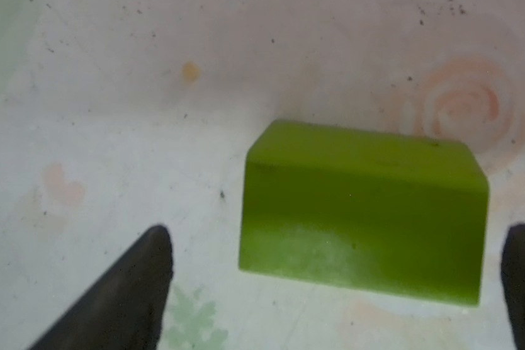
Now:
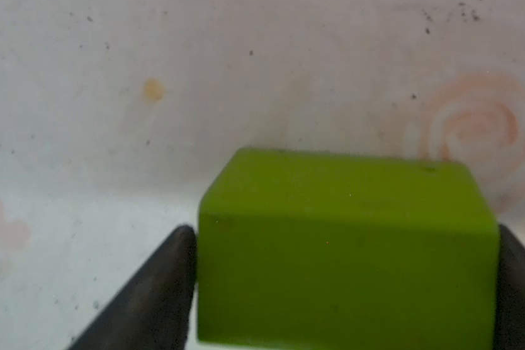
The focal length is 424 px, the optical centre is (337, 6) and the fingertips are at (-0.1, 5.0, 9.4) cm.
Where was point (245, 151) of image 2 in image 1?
[278, 120]
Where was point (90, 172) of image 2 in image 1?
[137, 141]
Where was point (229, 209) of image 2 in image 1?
[272, 160]
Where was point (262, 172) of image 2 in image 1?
[294, 135]
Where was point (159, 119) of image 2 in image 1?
[195, 96]
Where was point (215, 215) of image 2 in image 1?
[261, 164]
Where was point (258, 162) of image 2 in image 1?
[290, 128]
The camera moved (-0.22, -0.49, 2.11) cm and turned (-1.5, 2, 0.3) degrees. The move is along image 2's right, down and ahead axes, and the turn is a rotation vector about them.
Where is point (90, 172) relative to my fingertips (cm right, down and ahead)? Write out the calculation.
In image 1: (137, 141)
Lens distortion: small
Corrected for the turn = (137, 141) rotated by (1.5, -2, -0.3) degrees = (121, 132)
Disparity in y = 132 - 172 = -40 px
Pixels from centre = 132 - 6 = 126 px
Depth = (focal length * move down - pixels from centre * move ahead) / disparity = (424 * (-0.49) - 126 * 2.11) / (-40) = (-207.76 - 265.86) / (-40) = -473.62 / (-40) = 11.8 cm
Right of the camera: about -6.9 cm
Down from the camera: about 4.3 cm
Offset = (right, down, depth) - fingertips = (-6.9, 4.3, 11.8) - (-0.1, 5.0, 9.4) = (-6.8, -0.7, 2.4) cm
Would closing now pinch that exact spot? no
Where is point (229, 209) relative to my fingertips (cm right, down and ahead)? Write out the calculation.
In image 1: (272, 160)
Lens distortion: small
Corrected for the turn = (272, 160) rotated by (1.5, -2, -0.3) degrees = (258, 149)
Disparity in y = 149 - 209 = -60 px
Pixels from centre = 149 - 6 = 143 px
Depth = (focal length * move down - pixels from centre * move ahead) / disparity = (424 * (-0.49) - 143 * 2.11) / (-60) = (-207.76 - 301.73) / (-60) = -509.49 / (-60) = 8.5 cm
Right of the camera: about -2.2 cm
Down from the camera: about 3.8 cm
Offset = (right, down, depth) - fingertips = (-2.2, 3.8, 8.5) - (-0.1, 5.0, 9.4) = (-2.1, -1.2, -0.9) cm
Would closing now pinch that exact spot? maybe
